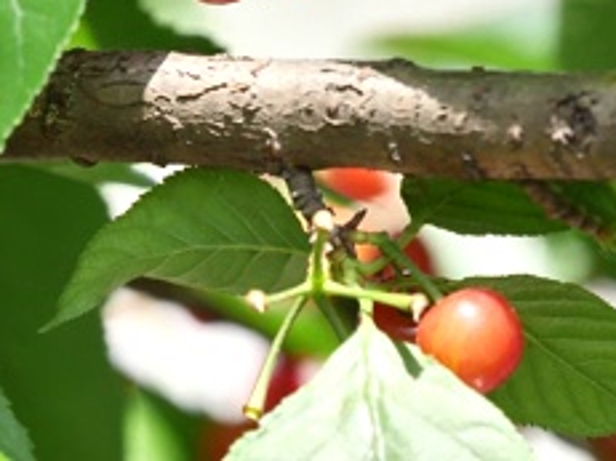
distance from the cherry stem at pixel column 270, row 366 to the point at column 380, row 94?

4.9 cm

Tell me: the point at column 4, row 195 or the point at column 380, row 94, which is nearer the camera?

the point at column 380, row 94

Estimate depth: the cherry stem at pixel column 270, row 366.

51.5 cm

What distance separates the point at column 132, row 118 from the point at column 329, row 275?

4.0 cm

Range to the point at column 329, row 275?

51.9 cm

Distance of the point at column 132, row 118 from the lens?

50.6 cm

